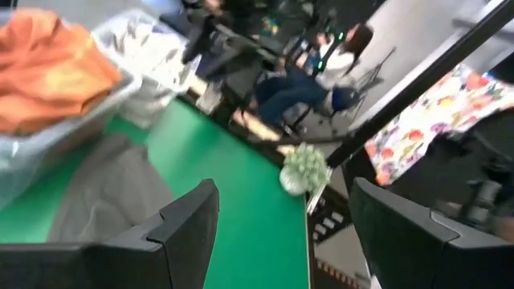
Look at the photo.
For a straight-on approach to the grey towel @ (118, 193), what lateral and vertical repositioning does the gripper need first? No need to be exact. Spell it out.
left twenty-six centimetres, then down seventeen centimetres
